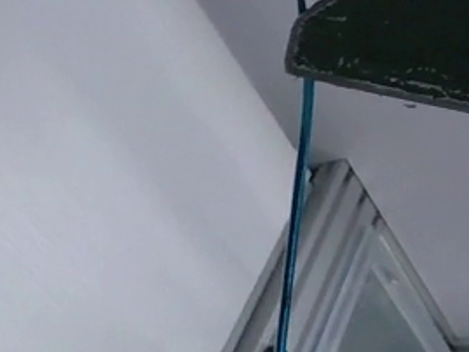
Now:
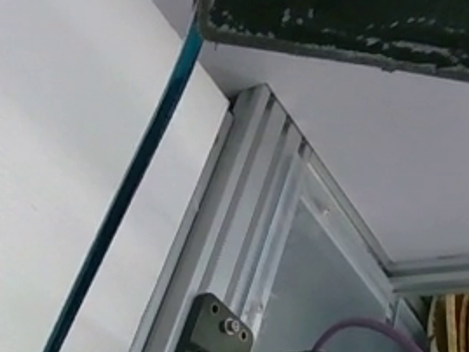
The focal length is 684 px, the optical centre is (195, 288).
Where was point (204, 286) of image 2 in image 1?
[275, 340]
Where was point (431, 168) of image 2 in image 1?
out of view
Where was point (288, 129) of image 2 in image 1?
[363, 202]
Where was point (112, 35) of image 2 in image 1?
[211, 106]
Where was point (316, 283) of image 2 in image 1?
[380, 349]
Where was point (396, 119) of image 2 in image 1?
[468, 199]
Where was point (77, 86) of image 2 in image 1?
[177, 148]
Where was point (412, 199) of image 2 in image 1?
out of view
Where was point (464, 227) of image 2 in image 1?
out of view
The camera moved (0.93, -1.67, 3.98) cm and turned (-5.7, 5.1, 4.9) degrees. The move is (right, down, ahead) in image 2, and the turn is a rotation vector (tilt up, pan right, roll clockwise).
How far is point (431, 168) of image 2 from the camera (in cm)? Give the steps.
In image 1: out of view, so can't triangulate
Depth ~ 63.9 cm
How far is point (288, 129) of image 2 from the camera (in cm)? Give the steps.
In image 1: (363, 202)
Lens distortion: small
Corrected for the turn = (363, 202) rotated by (5.7, -5.1, -4.9) degrees = (291, 122)
Disparity in y = 122 - 129 = -7 px, too small to triangulate
Depth ~ 63.9 cm
